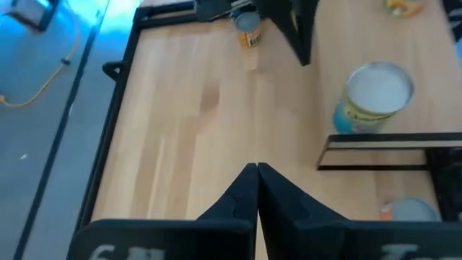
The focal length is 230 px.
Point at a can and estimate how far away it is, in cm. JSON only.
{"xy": [379, 89], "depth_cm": 26.4}
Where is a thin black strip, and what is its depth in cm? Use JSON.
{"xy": [97, 26], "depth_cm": 225.9}
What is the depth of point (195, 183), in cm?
52.5
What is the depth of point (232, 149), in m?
0.534
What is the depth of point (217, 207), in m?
0.064
